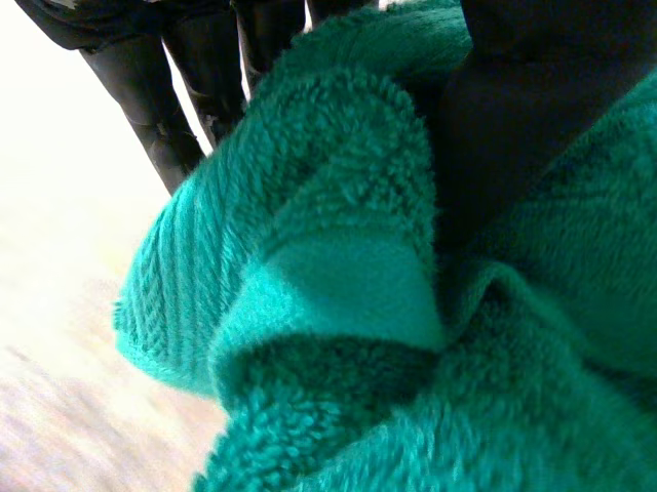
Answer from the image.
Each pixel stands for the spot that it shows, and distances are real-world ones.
1. Any idea how far pixel (42, 140) is from pixel (7, 288)?
178 millimetres.
2. Depth to pixel (137, 397), please.
460 millimetres.
3. camera to pixel (182, 434) distance pls
462 millimetres.
4. What's the distance from my viewpoint to pixel (7, 288)?
455 millimetres.
5. Give the depth of pixel (91, 103) relative to the camera.
492 millimetres.
6. What's the range from the camera to pixel (22, 35)?
492 millimetres.
7. how about pixel (107, 336), is it farther than 240 millimetres from the camera
Yes.
